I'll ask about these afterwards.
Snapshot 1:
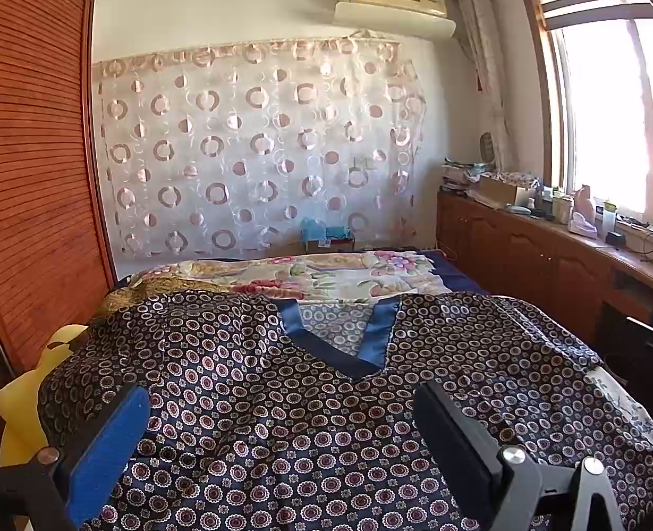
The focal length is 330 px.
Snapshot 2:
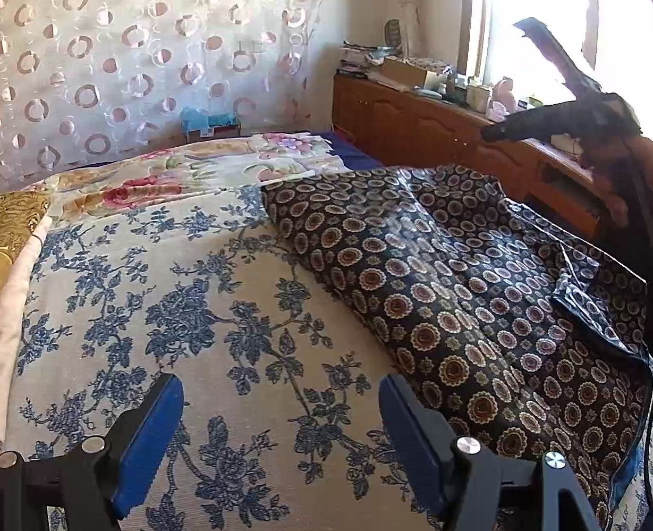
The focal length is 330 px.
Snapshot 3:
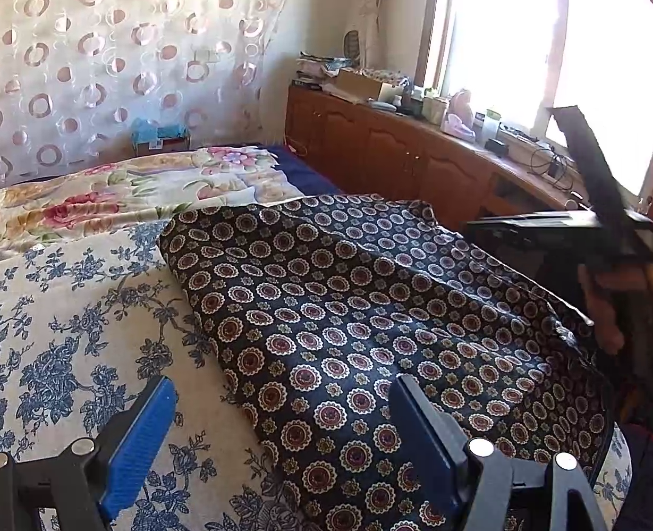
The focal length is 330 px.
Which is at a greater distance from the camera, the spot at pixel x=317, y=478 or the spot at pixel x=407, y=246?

spot at pixel x=407, y=246

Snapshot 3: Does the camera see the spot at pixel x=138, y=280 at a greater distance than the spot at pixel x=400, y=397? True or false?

true

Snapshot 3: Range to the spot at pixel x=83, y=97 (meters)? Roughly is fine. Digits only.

1.2

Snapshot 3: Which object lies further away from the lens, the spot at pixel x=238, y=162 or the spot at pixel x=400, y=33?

spot at pixel x=400, y=33

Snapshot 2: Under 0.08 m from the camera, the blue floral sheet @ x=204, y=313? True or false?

false

